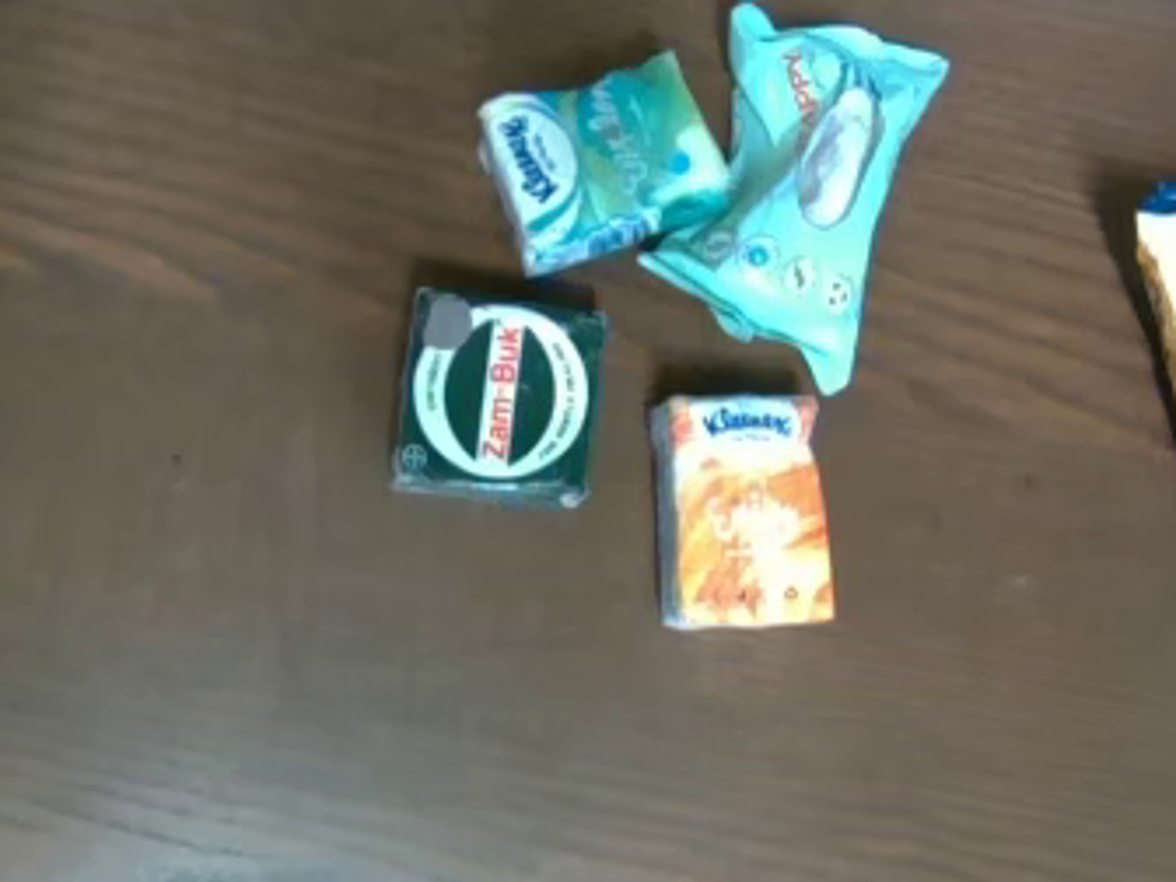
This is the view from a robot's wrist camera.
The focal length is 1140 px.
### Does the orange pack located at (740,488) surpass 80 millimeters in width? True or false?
false

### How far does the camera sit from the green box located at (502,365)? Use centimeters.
36.2 centimeters

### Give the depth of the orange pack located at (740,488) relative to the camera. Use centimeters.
35.6 centimeters

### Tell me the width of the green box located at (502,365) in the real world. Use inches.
2.4 inches

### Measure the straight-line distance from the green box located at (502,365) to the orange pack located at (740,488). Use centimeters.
8.4 centimeters

